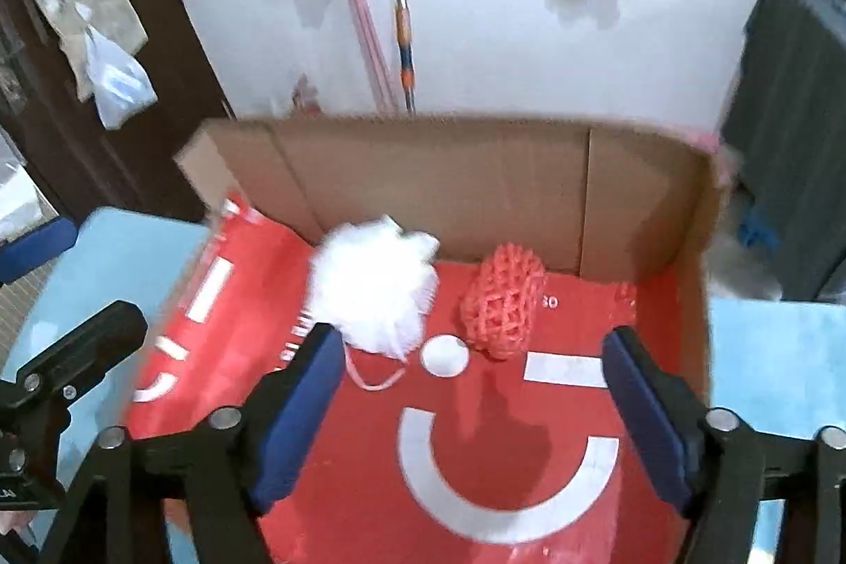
If this picture were projected onto a screen, which side would the cardboard box at (611,203) be on for the audience in front: left or right?
Answer: Right.
Rotate the picture 90 degrees clockwise: which edge, top or bottom, is the cardboard box at (611,203) now closer to?
Answer: Bottom.
